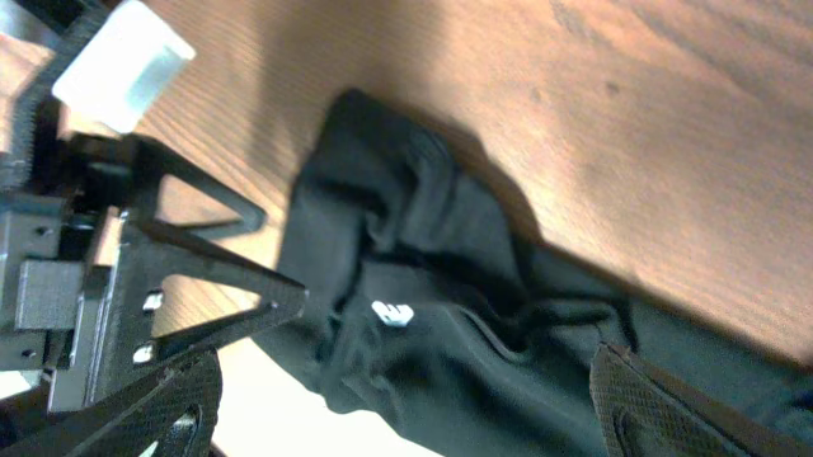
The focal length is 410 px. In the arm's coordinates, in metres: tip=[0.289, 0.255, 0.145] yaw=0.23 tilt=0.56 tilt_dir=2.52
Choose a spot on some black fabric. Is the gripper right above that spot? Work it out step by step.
Black fabric: at (473, 376)
Spot straight below the gripper: (503, 285)
Error right in the picture ≈ -0.015 m
Error up in the picture ≈ -0.051 m
Picture right, in the arm's axes = (cos(yaw), sin(yaw)) = (cos(0.23), sin(0.23)) = (0.974, 0.228)
Picture up, in the arm's axes = (-sin(yaw), cos(yaw)) = (-0.228, 0.974)
Move = error right * picture right + error up * picture up = -0.015 * (0.974, 0.228) + (-0.051) * (-0.228, 0.974) = (-0.003, -0.053) m
New position = tip + move = (0.289, 0.255) + (-0.003, -0.053) = (0.286, 0.202) m
Length of the move = sqrt((-0.003)^2 + (-0.053)^2) = 0.053 m
Lined up (within 0.02 m)? 0.053 >= 0.02, so no
